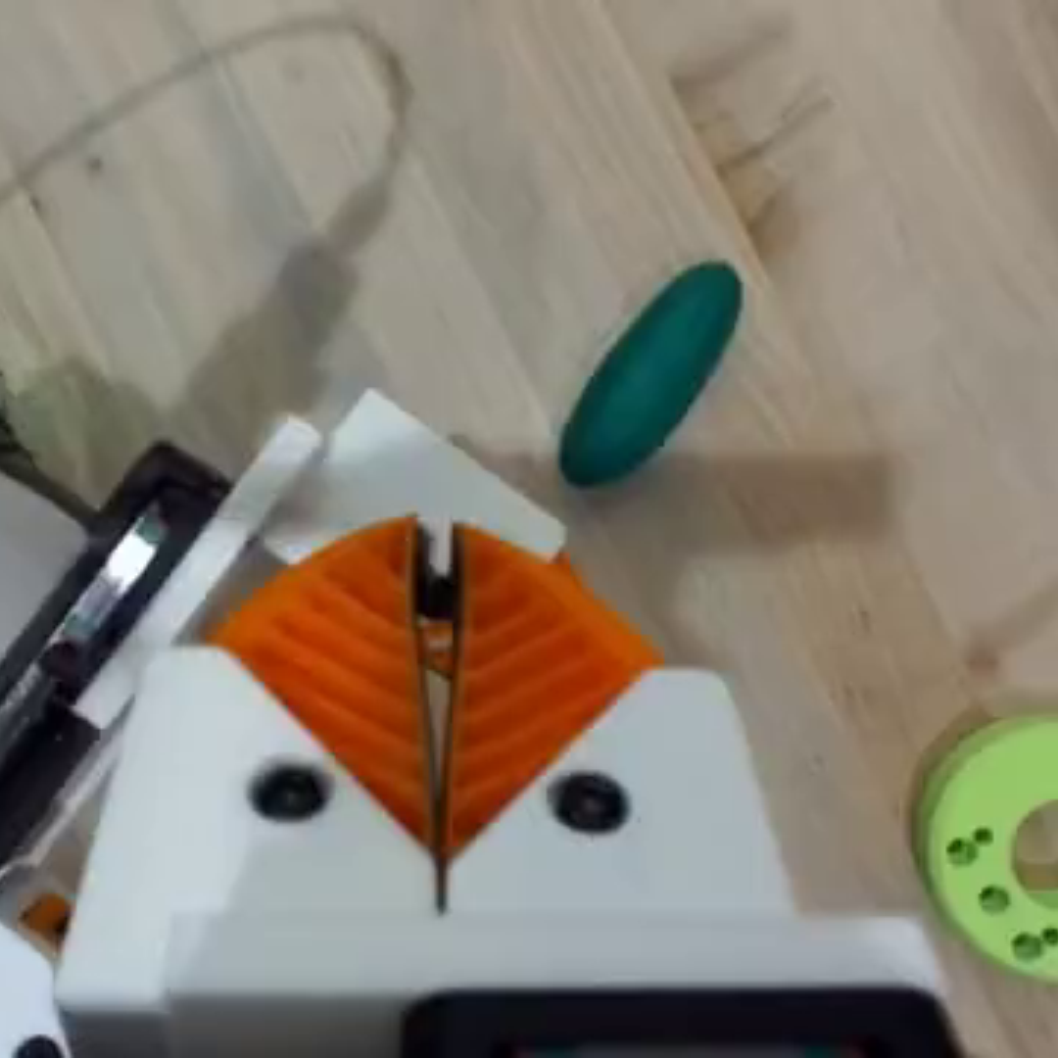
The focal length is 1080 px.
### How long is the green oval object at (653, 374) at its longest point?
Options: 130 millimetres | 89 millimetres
89 millimetres

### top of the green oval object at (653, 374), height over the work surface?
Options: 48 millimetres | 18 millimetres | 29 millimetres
29 millimetres

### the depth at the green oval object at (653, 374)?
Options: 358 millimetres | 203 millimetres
358 millimetres

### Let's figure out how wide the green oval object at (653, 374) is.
33 millimetres

